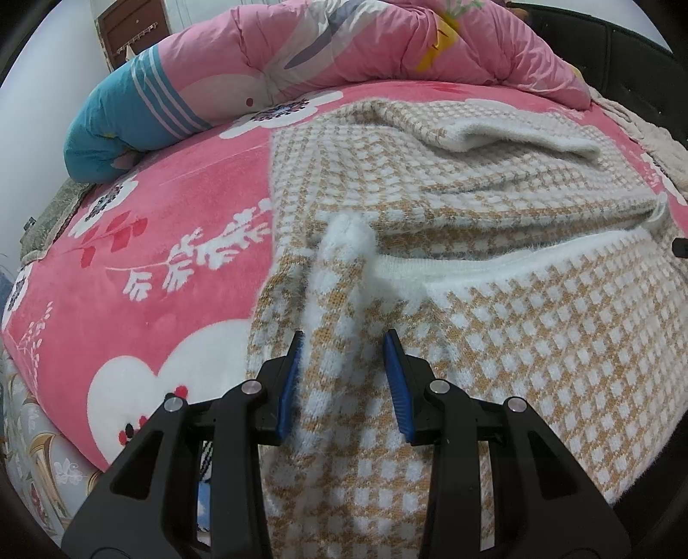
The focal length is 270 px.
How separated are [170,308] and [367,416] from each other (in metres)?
0.15

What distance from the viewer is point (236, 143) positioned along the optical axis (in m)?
0.36

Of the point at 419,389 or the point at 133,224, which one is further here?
the point at 133,224

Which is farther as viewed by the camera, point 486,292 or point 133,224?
point 133,224

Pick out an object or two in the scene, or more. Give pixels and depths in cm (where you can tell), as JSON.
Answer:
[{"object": "dark headboard", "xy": [623, 56]}, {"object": "pink floral blanket", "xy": [150, 257], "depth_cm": 20.3}, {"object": "fuzzy tan-and-white checked sweater", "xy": [516, 344], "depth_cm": 10.0}, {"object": "rolled pink quilt", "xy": [344, 43]}]

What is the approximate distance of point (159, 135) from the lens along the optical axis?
0.42m

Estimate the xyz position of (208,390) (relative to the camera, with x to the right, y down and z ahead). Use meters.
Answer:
(-0.073, 0.061, 0.117)

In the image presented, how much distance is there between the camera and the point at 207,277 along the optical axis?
170 millimetres

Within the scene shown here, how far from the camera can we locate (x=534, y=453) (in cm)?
4.7

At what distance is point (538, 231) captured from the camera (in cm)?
12.9

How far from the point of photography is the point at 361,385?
10.4 cm

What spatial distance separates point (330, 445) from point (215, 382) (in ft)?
0.23

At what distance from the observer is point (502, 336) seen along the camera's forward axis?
0.10m

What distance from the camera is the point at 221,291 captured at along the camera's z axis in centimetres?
16.0

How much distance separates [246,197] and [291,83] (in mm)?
418

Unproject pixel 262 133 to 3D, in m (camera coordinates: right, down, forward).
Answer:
(-0.131, -0.223, 0.359)

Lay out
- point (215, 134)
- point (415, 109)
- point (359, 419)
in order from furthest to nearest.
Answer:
point (215, 134) > point (415, 109) > point (359, 419)

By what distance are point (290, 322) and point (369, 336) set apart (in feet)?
0.12
